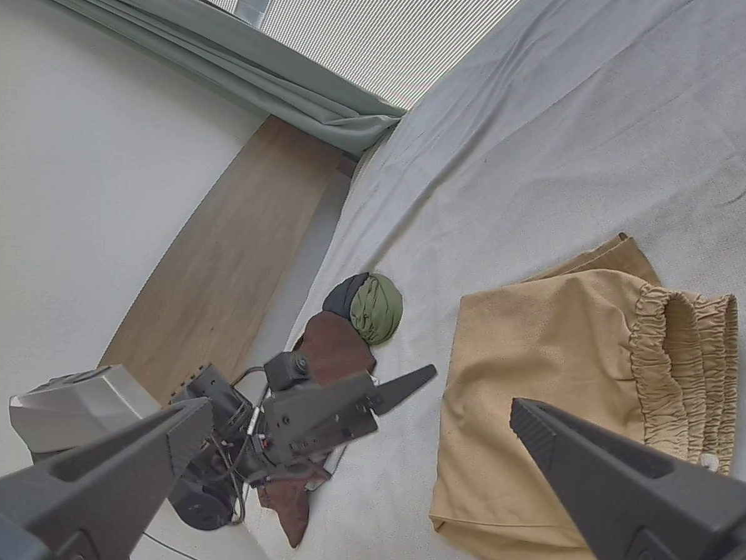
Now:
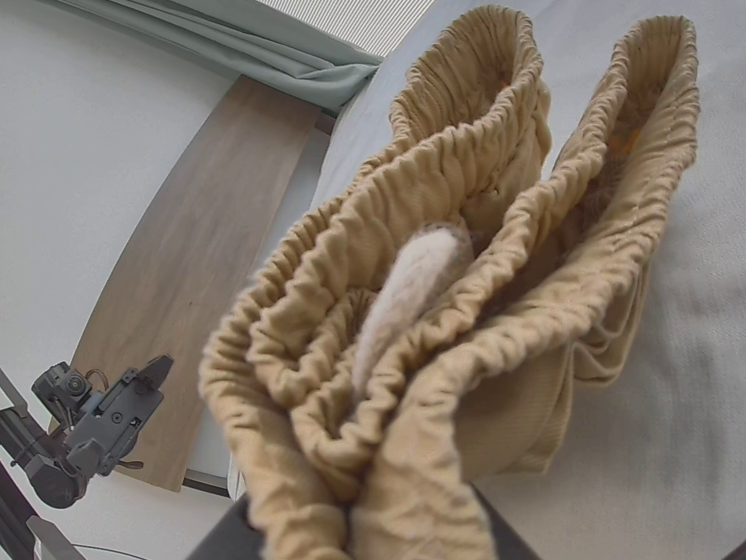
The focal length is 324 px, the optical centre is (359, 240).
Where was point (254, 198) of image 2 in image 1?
[276, 234]
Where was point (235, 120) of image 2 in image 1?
[262, 159]
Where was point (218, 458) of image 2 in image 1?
hidden
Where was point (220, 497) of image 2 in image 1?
hidden
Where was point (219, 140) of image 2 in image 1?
[247, 177]
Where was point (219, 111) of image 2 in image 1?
[248, 149]
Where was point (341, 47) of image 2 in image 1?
[366, 98]
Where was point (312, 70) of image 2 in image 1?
[338, 117]
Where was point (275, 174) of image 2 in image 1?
[297, 213]
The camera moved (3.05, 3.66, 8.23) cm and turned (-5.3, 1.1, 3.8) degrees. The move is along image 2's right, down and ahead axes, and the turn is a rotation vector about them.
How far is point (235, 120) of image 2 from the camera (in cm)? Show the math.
Match in image 1: (262, 159)
Lens distortion: too large to triangulate
Depth ≈ 116.4 cm
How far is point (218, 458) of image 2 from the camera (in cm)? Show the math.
Match in image 1: hidden, so can't triangulate
Depth ≈ 76.7 cm
